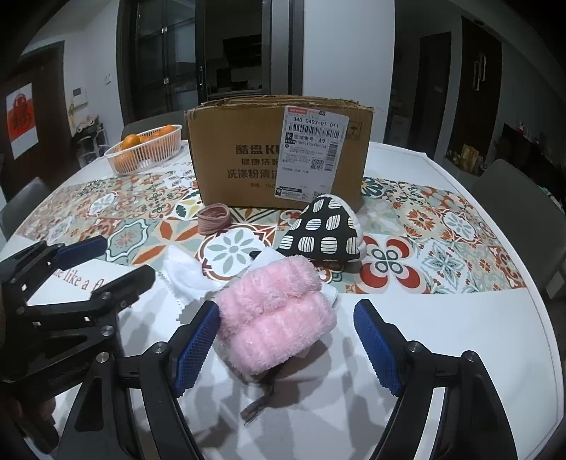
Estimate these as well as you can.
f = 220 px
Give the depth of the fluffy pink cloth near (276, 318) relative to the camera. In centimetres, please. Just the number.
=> 10.6
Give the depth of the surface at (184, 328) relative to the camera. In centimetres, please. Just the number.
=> 8.5
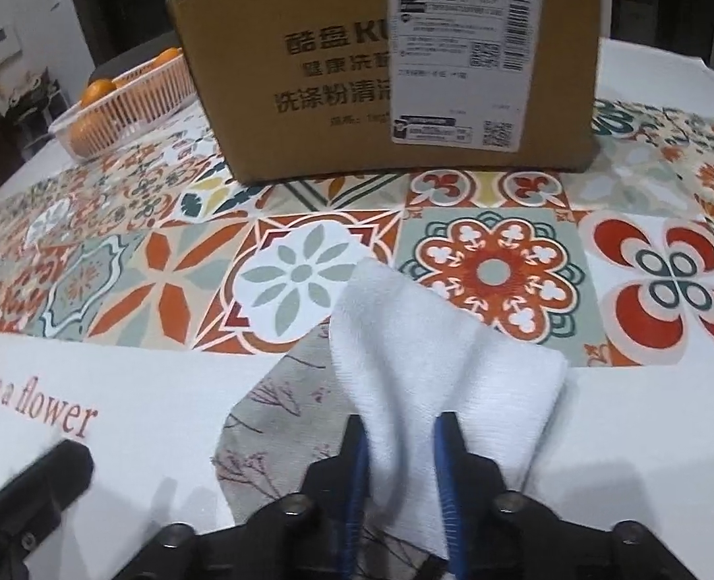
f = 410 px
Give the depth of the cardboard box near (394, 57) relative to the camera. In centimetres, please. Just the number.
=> 18.4
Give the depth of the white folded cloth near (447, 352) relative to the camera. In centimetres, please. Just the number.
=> 12.6
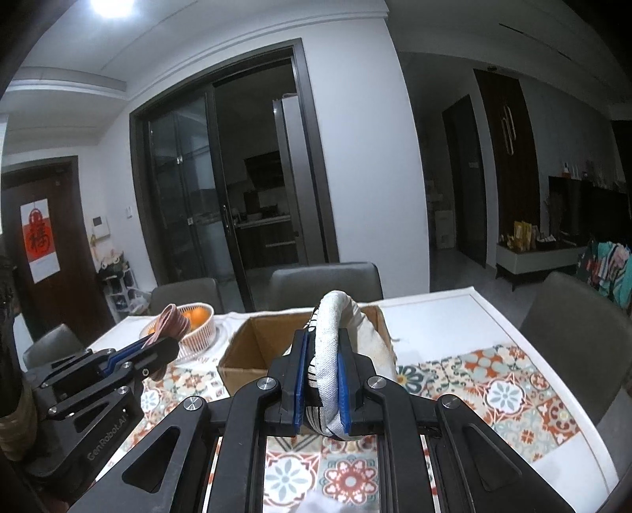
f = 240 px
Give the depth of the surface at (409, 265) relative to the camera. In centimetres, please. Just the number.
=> 148.8
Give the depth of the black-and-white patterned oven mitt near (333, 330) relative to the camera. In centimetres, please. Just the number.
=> 11.0
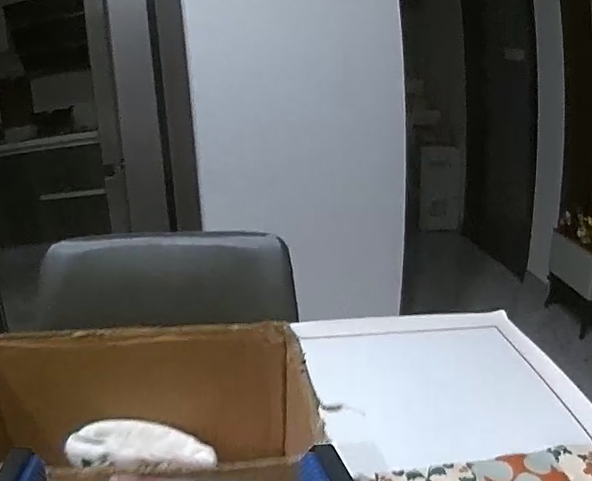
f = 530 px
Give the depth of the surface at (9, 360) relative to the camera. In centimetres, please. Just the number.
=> 33.7
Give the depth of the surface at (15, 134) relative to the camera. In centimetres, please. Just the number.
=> 331.7
